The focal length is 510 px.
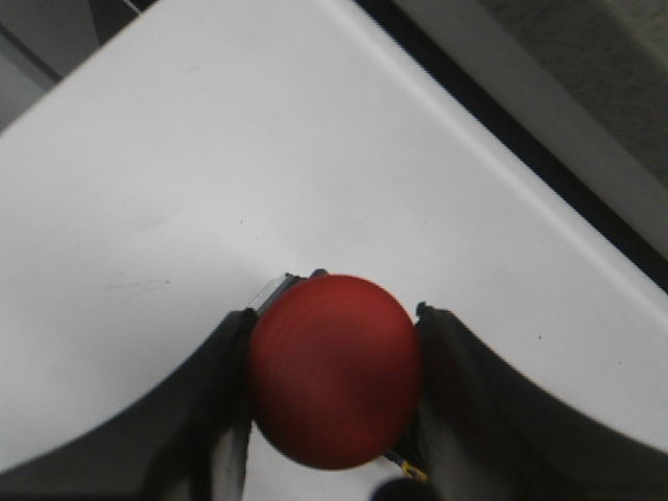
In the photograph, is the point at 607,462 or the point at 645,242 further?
the point at 645,242

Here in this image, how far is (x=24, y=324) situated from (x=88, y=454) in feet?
0.55

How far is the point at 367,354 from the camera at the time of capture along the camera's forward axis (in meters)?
0.10

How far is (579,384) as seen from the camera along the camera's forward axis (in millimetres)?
272

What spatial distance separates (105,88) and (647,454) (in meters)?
0.24

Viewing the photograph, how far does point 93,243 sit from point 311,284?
0.14 meters

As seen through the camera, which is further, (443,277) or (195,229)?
(443,277)

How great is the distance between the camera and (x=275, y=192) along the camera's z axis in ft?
0.80

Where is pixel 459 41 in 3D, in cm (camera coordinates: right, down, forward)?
(6.4, -9.5, 26.3)

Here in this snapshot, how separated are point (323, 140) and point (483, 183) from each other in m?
0.09

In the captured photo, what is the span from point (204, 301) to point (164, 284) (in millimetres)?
18

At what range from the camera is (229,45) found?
9.89 inches

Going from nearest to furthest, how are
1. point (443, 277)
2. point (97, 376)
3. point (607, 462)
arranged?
1. point (607, 462)
2. point (97, 376)
3. point (443, 277)

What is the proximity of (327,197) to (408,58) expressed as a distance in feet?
0.31

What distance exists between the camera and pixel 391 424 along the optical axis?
0.337 feet

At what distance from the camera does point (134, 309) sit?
0.22 metres

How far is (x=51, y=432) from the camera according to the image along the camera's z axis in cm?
19.9

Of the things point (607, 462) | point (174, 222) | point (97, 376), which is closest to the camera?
point (607, 462)

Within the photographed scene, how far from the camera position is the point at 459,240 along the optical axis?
268 millimetres

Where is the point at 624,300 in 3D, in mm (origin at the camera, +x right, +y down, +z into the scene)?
(163, 41, 290)

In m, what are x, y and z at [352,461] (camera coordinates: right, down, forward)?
(0.003, 0.046, 0.102)

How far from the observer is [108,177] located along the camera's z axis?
0.22 meters

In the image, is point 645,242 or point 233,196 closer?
point 233,196
